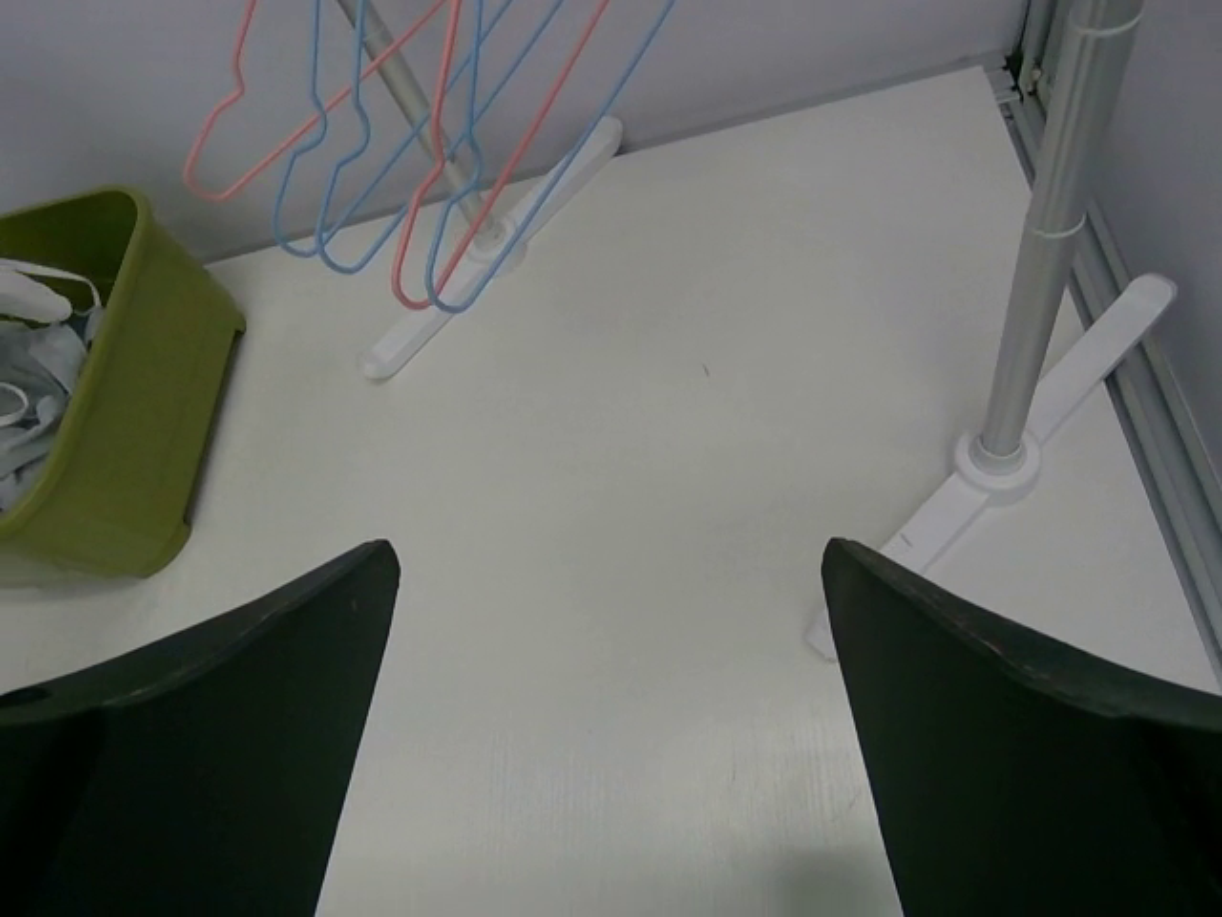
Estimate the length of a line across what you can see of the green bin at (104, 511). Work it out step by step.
Real size ≈ 38.4 cm
Edges: (122, 188), (122, 575)
Apparent size = 575 - 188 = 387 px
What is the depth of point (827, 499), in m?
0.570
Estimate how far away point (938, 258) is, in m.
0.634
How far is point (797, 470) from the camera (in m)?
0.587
